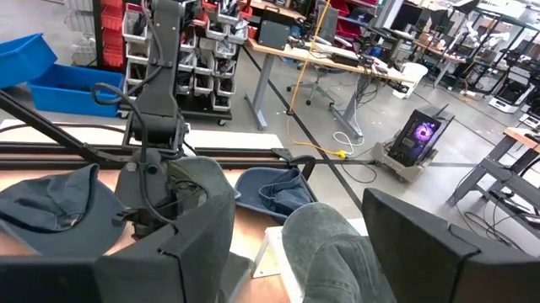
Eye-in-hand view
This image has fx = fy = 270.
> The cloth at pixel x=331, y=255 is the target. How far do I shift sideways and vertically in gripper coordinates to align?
7.4cm to the right and 21.5cm down
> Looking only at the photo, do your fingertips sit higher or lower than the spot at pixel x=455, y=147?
lower
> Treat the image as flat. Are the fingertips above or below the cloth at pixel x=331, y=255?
above
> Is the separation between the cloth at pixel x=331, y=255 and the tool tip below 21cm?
no
